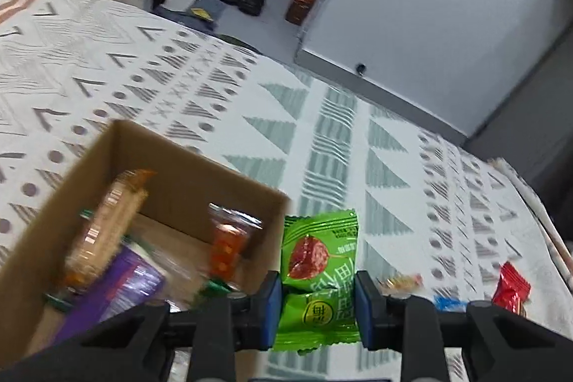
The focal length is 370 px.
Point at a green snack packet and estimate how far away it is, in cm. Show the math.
Position in the image: (319, 246)
Opposite edges: (314, 216), (316, 347)
Span in the image = √((316 − 314)² + (347 − 216)²) = 131 px
True span ≈ 5.5 cm
Depth = focal length × true span ÷ span in the image = 370 × 5.5 ÷ 131 = 15.5 cm
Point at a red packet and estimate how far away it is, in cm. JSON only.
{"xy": [513, 289], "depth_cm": 18.4}
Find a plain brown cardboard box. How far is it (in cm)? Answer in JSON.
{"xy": [12, 325], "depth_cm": 15.7}
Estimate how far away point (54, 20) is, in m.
0.421
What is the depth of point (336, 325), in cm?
13.8
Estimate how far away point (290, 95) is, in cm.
54.6
